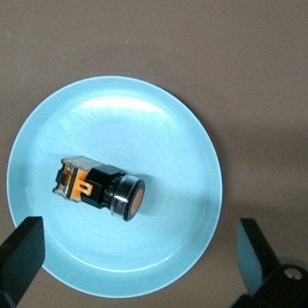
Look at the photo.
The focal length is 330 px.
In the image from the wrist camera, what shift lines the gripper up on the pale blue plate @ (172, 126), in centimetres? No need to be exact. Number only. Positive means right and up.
[2, 4]
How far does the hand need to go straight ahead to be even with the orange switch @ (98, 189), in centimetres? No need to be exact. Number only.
9
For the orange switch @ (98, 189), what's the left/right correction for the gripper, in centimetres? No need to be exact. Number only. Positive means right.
-4
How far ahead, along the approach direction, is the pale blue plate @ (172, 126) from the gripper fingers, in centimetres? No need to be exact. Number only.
11
